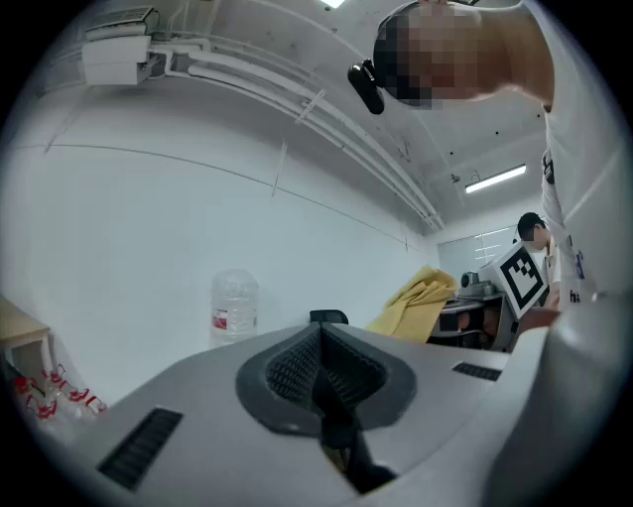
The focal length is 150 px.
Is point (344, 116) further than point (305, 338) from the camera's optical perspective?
Yes

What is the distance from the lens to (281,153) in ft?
4.10

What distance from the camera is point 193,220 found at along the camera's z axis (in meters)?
0.79

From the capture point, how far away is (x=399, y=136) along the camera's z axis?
1772 mm

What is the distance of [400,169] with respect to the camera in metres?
1.47

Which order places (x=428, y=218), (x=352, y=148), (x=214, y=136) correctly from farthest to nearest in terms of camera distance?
(x=428, y=218), (x=352, y=148), (x=214, y=136)

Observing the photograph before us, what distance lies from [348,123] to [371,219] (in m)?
1.13

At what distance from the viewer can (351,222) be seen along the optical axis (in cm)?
159.5

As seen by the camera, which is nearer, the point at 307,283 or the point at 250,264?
the point at 250,264

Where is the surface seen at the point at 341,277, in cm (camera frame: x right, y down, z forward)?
(23.6, 22.3, 137.4)

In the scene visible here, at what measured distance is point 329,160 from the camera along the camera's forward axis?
63.33 inches

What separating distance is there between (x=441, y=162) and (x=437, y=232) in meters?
1.52

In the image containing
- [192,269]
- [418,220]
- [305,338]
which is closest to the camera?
[305,338]

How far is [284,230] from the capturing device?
114.0 cm

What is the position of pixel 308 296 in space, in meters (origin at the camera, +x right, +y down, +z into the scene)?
(-0.066, 0.336, 1.150)

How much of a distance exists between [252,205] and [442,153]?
283.6cm

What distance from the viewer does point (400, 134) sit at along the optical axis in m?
1.72

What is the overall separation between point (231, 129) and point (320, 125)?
2.634 feet

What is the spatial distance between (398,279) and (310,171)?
1796mm

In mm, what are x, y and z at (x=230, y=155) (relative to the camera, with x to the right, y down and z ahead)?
(-692, -788, 977)

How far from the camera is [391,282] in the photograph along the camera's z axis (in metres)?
1.83

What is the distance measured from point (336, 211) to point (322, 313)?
985 mm

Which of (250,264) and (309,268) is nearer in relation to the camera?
(250,264)
